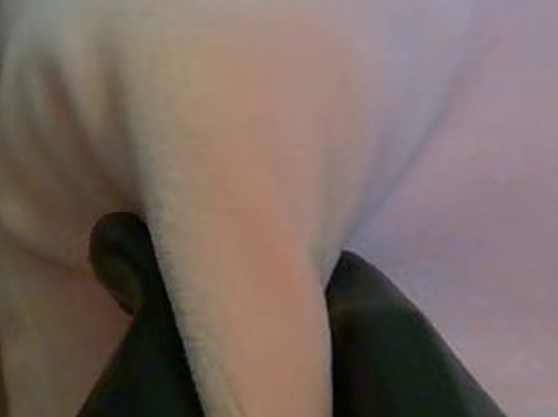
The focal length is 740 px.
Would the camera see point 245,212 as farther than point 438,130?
No

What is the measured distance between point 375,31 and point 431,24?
0.016m

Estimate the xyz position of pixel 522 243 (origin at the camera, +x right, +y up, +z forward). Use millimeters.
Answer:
(37, -5, 117)

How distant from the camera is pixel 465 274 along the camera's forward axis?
0.113 m

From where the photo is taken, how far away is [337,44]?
3.69 inches

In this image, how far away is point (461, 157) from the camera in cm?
11.6

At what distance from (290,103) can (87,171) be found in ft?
0.097

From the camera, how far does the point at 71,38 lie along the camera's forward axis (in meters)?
0.095

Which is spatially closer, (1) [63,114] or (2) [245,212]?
(2) [245,212]

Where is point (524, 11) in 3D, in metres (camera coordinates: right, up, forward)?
(0.043, 0.034, 0.133)

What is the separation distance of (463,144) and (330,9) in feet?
0.111

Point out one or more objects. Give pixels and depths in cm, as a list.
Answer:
- pink pillow [404, 38]: 10.5 cm

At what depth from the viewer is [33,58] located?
102mm

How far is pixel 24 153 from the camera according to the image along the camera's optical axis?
0.358 ft

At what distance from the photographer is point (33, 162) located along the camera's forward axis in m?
0.108

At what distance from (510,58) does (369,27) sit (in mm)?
37

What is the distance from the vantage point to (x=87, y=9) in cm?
9.6

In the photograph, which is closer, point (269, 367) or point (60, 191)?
point (269, 367)
